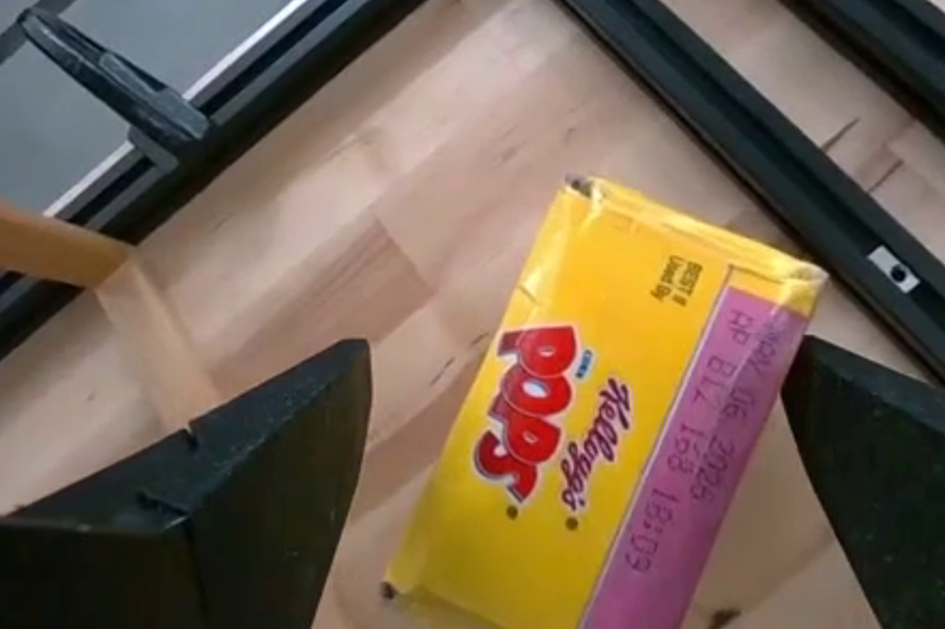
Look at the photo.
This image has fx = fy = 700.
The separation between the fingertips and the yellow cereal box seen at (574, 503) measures 2.1 cm.
